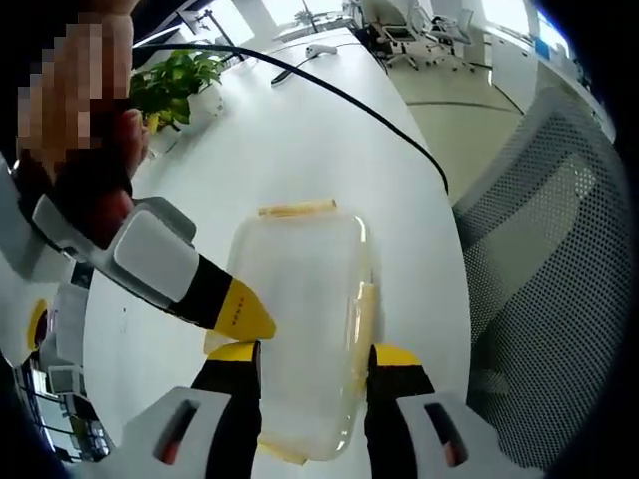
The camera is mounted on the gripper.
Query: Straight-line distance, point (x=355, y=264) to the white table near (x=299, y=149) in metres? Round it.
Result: Around 0.20 m.
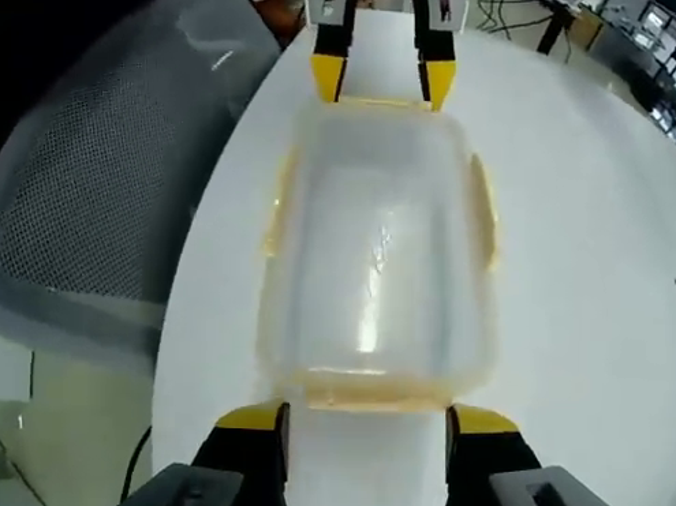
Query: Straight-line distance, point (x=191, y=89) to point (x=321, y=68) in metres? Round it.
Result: Around 0.18 m.
